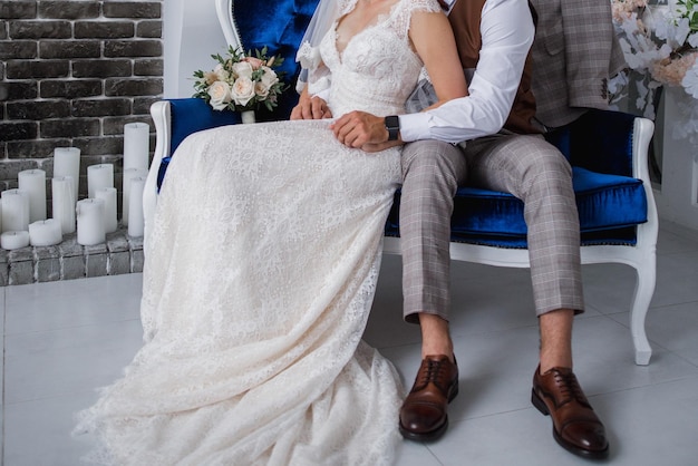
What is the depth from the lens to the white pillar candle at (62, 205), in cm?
336.9
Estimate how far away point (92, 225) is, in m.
3.281
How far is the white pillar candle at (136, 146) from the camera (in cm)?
359.8
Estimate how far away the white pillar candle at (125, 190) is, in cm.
352.3
